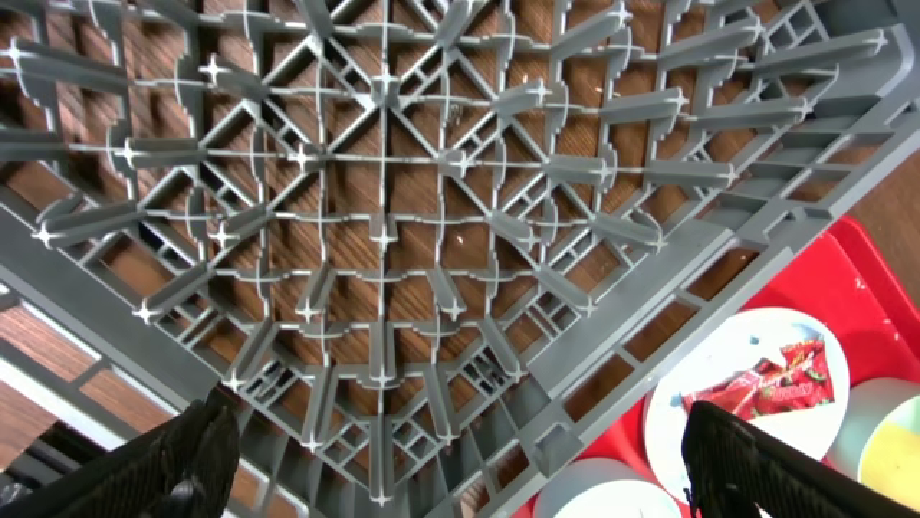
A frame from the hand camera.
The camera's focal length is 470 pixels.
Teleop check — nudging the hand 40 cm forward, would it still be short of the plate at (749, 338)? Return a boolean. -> false
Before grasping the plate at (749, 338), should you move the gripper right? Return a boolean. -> true
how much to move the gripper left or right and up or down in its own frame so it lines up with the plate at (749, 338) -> right by 22.8 cm, then down by 14.4 cm
